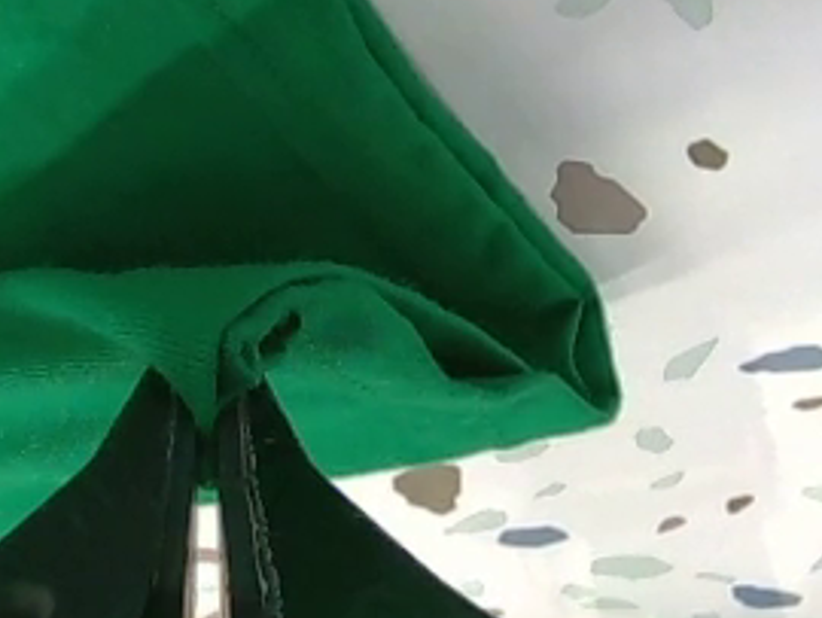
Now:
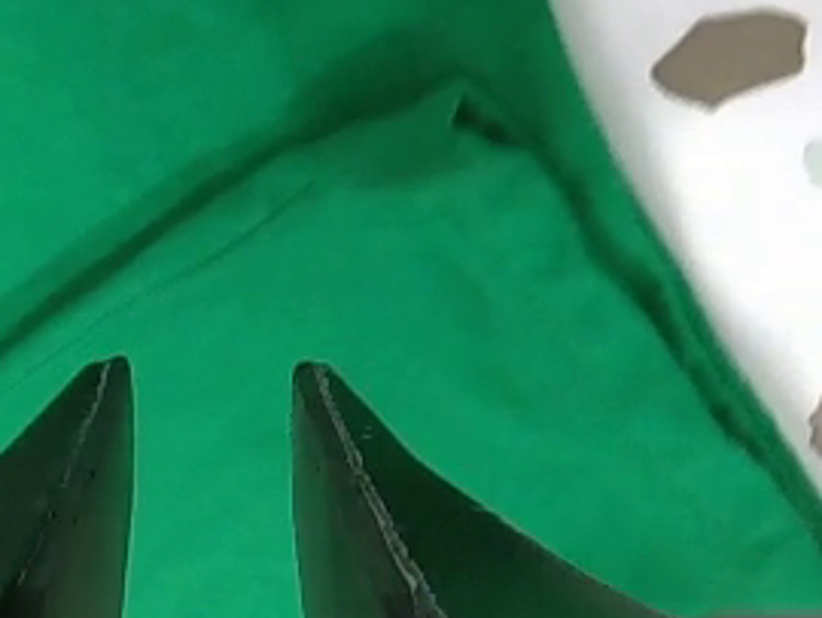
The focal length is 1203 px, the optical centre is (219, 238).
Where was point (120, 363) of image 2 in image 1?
on the gripper
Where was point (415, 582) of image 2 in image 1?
on the gripper
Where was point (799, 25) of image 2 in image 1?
out of view
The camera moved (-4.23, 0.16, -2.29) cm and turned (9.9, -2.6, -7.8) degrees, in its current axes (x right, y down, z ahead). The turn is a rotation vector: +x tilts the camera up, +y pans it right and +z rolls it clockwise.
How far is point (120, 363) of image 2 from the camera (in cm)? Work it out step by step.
Same point in image 1: it moves with the camera, so can't triangulate
Depth by eye ≈ 14.4 cm
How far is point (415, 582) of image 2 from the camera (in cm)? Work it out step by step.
Same point in image 1: it moves with the camera, so can't triangulate
Depth by eye ≈ 7.9 cm
